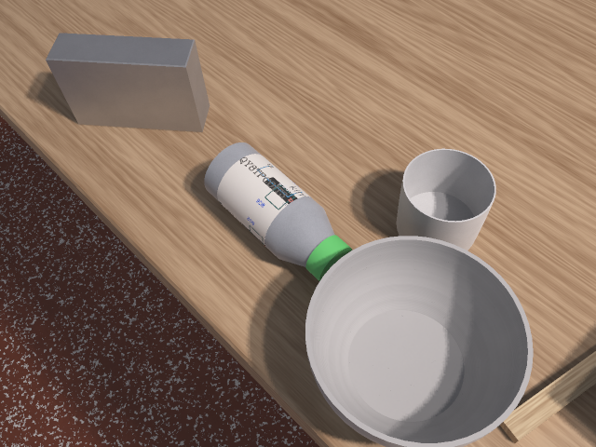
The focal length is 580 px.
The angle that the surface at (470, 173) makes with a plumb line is 1°.
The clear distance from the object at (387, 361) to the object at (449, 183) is 19mm.
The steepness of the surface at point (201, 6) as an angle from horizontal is 0°.
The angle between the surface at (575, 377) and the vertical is 90°.
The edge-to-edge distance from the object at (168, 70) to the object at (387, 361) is 185mm.
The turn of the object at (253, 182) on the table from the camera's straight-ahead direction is 39°.
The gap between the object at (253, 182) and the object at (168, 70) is 61mm.
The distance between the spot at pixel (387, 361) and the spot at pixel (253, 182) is 144mm.
